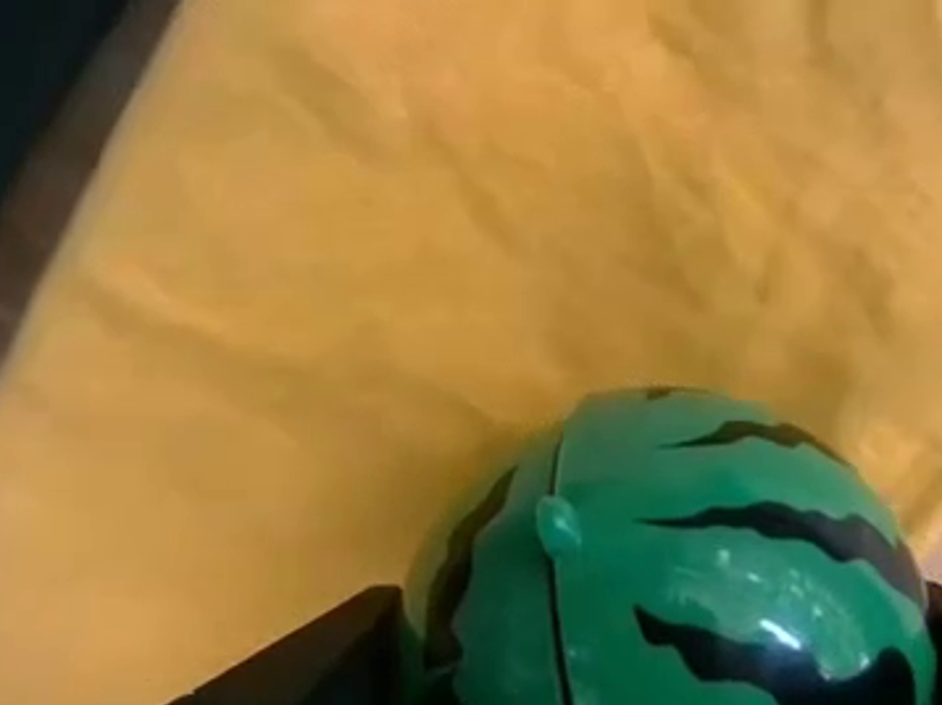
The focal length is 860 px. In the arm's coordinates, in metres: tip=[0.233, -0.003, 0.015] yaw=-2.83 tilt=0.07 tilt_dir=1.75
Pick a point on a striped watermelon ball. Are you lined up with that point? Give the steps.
Striped watermelon ball: at (661, 656)
Where the gripper would land: (663, 619)
Error right in the image ~ -0.003 m
Error up in the image ~ 0.017 m (as if seen from straight overhead; perspective puts the point's pixel below the landing spot)
Image right, in the arm's axes = (cos(yaw), sin(yaw)) = (cos(-2.83), sin(-2.83)) = (-0.952, -0.307)
Image up, in the arm's axes = (-sin(yaw), cos(yaw)) = (0.307, -0.952)
Move = error right * image right + error up * image up = -0.003 * (-0.952, -0.307) + 0.017 * (0.307, -0.952) = (0.008, -0.015) m
New position = tip + move = (0.233, -0.003) + (0.008, -0.015) = (0.241, -0.018) m
Distance to move = sqrt(0.008**2 + (-0.015)**2) = 0.017 m
Lined up (within 0.02 m)? 0.017 < 0.02, so yes
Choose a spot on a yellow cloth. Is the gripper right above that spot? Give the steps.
Yellow cloth: at (509, 238)
Where the gripper would land: (663, 619)
Error right in the image ~ -0.020 m
Error up in the image ~ 0.045 m
Image right, in the arm's axes = (cos(yaw), sin(yaw)) = (cos(-2.83), sin(-2.83)) = (-0.952, -0.307)
Image up, in the arm's axes = (-sin(yaw), cos(yaw)) = (0.307, -0.952)
Move = error right * image right + error up * image up = -0.020 * (-0.952, -0.307) + 0.045 * (0.307, -0.952) = (0.033, -0.037) m
New position = tip + move = (0.233, -0.003) + (0.033, -0.037) = (0.266, -0.040) m
Distance to move = sqrt(0.033**2 + (-0.037)**2) = 0.050 m
Lined up (within 0.02 m)? 0.050 >= 0.02, so no
